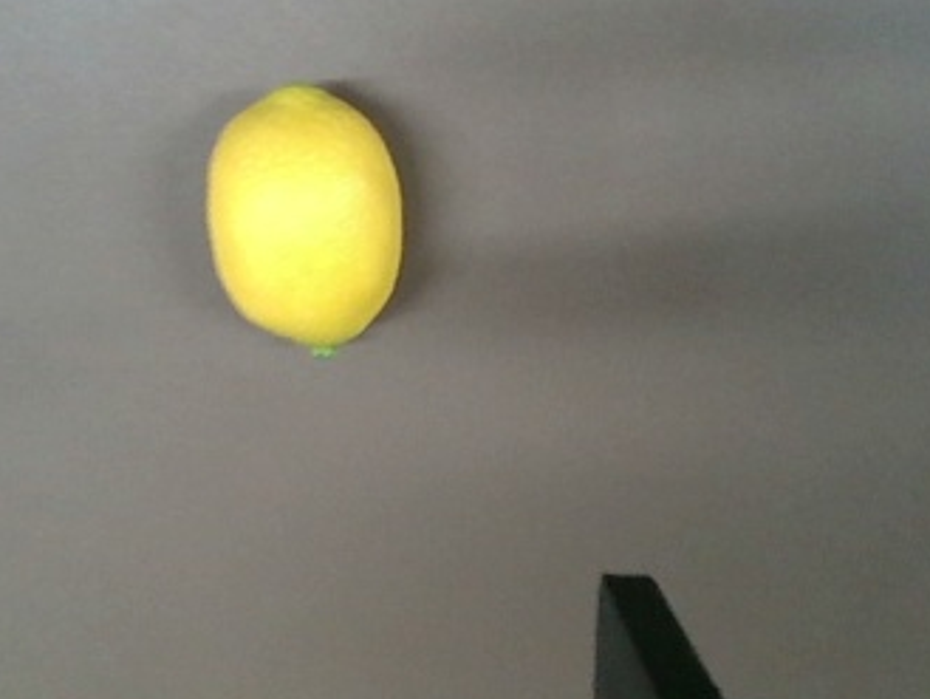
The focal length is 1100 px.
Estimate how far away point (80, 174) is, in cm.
41.2
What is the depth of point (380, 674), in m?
0.441
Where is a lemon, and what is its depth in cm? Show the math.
Location: (301, 185)
Edge pixels: (303, 86), (303, 343)
Size in the image = 343 - 86 = 257 px
Real size: about 8.6 cm
Distance = focal length * real size / size in the image = 1100 * 8.6 / 257 = 36.8 cm
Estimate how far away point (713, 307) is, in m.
0.402
